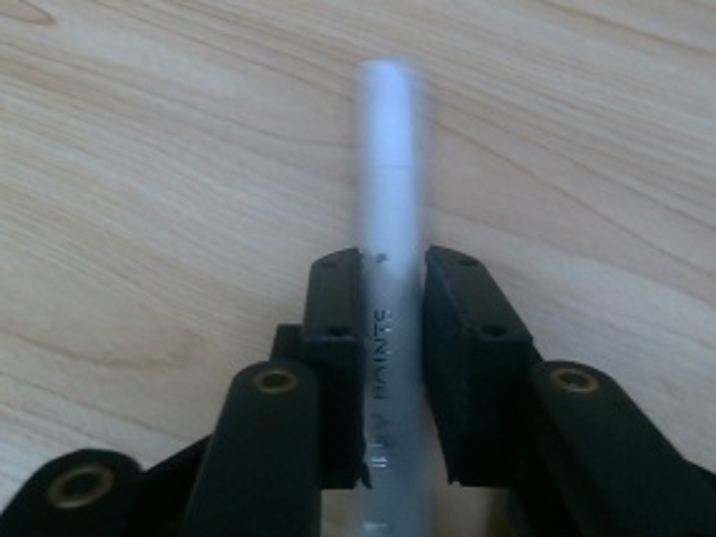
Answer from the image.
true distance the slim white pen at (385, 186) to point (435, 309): 28 millimetres.
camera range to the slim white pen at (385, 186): 104 millimetres.
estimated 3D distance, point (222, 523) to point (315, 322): 33 millimetres.
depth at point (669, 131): 125 millimetres.
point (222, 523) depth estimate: 50 millimetres.
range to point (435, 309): 89 millimetres.
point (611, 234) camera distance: 119 millimetres.
